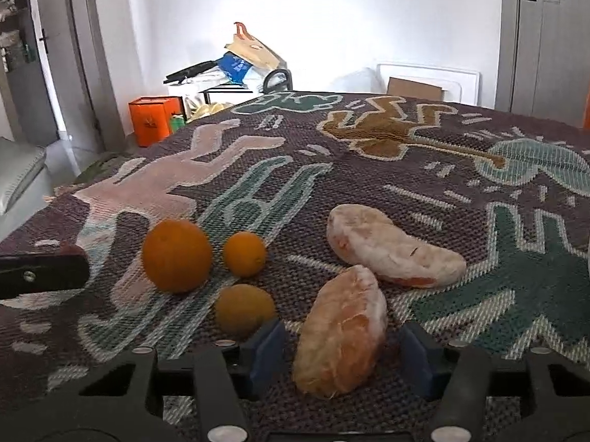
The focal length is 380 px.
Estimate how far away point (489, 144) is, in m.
0.32
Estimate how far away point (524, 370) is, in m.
0.08
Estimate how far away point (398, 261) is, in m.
0.19
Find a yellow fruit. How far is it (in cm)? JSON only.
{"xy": [243, 251], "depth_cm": 19.9}
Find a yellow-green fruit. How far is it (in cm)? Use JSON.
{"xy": [243, 307], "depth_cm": 16.6}
